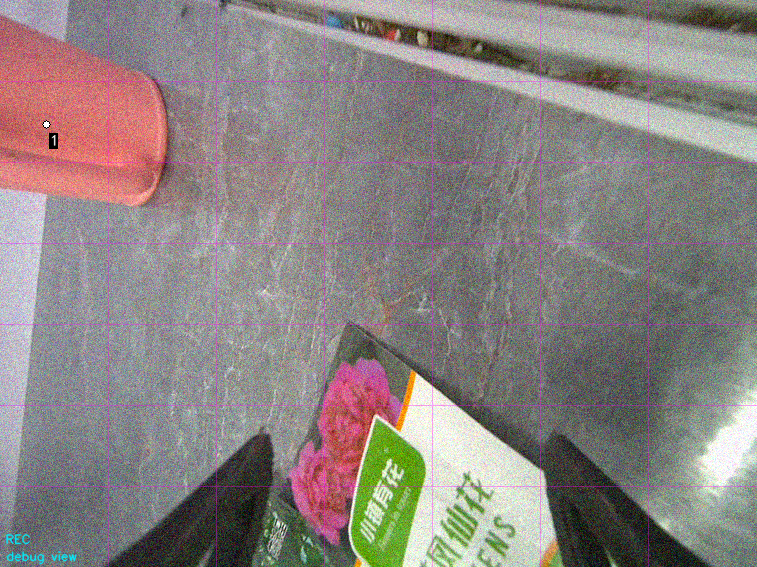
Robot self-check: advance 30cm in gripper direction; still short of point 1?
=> no
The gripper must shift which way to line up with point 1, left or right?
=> left
